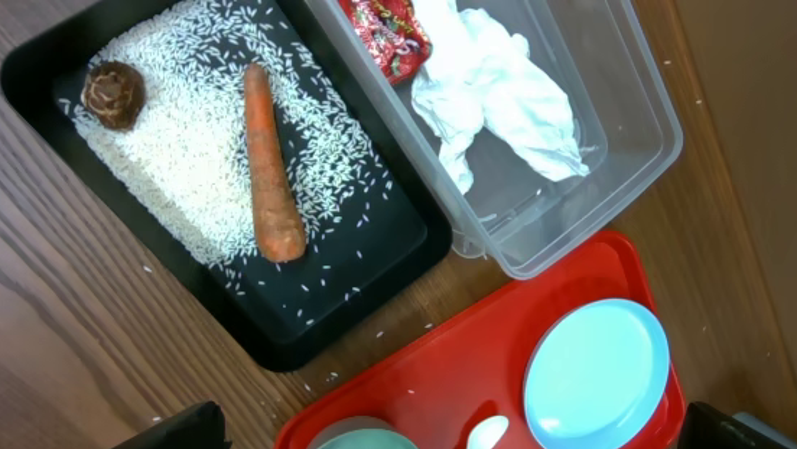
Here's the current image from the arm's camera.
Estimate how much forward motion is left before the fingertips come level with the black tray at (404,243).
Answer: 30.9 centimeters
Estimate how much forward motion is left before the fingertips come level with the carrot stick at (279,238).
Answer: 24.4 centimeters
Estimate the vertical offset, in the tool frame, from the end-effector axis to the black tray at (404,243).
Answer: Down: 9.6 centimeters
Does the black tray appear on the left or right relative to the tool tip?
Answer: Left
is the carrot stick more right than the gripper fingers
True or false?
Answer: False
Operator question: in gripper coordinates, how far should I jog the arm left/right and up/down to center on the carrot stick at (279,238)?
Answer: Left: 13.0 centimeters, then down: 6.4 centimeters
